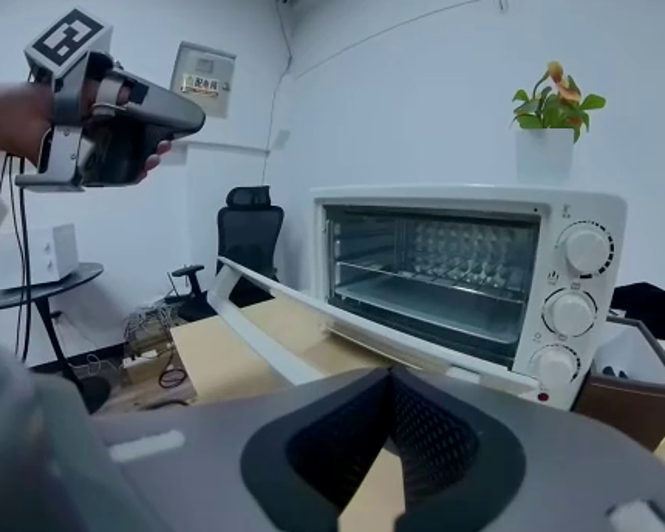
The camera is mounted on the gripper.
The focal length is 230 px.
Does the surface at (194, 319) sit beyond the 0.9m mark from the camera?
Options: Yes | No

Yes

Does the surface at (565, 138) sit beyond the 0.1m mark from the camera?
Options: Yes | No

Yes

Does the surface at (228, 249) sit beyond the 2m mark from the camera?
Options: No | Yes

No

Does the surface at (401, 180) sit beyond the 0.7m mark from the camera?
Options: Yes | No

Yes

